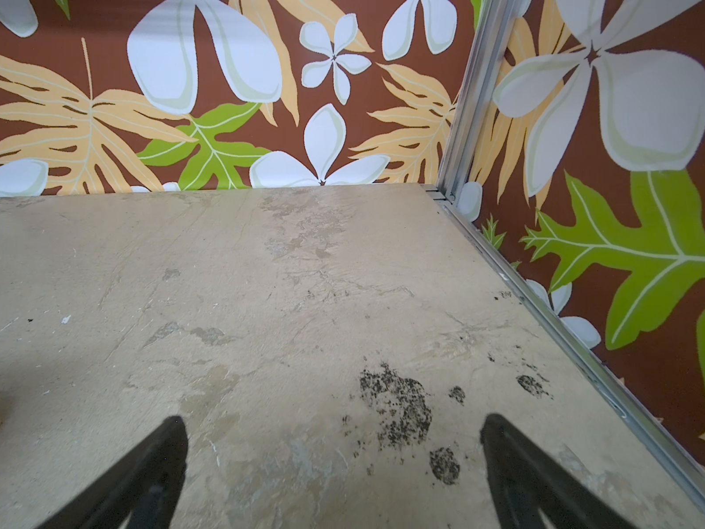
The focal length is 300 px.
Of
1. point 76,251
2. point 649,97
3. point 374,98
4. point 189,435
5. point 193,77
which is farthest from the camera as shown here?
point 374,98

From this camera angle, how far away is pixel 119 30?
1.084 feet

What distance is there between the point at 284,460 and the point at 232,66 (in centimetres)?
42.1

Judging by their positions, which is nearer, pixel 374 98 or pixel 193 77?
pixel 193 77

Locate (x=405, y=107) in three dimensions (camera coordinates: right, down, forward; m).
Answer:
(0.079, -0.223, 0.459)

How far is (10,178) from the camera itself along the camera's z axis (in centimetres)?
38.8

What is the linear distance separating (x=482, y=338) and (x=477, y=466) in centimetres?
10.0

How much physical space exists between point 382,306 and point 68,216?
393 millimetres

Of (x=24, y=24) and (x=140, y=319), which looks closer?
(x=140, y=319)

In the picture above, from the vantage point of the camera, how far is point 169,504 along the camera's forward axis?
0.267 ft

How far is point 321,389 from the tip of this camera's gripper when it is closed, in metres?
0.126

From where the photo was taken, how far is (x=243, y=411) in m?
0.196

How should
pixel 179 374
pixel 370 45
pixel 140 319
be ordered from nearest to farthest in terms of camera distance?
pixel 179 374, pixel 140 319, pixel 370 45

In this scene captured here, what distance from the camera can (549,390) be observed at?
0.767 feet

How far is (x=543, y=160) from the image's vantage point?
0.370 meters

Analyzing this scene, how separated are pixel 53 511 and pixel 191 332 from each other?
0.385 ft

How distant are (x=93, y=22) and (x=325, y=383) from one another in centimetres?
45.4

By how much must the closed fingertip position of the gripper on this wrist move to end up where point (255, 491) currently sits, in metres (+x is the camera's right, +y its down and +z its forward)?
(-0.048, 0.070, 0.070)

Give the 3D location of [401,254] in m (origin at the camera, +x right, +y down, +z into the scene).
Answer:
(0.055, -0.011, 0.347)

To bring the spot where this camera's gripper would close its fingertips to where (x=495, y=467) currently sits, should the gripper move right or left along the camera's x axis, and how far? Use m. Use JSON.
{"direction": "right", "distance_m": 0.048}

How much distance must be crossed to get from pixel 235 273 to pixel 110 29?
0.316 meters

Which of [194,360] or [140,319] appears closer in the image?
[194,360]

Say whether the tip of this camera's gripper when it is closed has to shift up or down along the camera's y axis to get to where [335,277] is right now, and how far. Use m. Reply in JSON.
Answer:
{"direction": "up", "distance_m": 0.037}

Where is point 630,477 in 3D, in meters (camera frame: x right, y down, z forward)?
(0.169, 0.122, 0.195)

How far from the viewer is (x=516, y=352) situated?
257 millimetres

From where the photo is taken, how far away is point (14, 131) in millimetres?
360

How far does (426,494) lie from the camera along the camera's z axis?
175 mm
